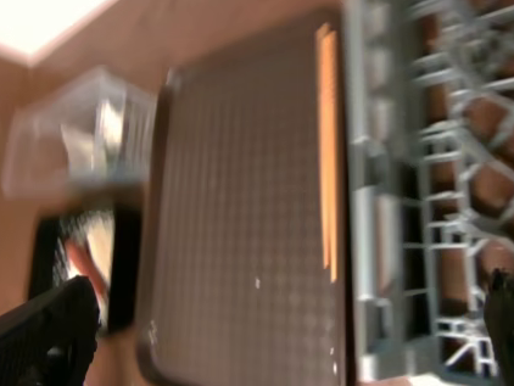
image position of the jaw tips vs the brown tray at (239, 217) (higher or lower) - lower
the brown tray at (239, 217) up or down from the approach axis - down
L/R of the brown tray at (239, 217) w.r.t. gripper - left
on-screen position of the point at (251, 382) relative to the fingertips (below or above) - below
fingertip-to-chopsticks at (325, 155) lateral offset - right 3.9 cm
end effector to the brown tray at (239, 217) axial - 30.2 cm
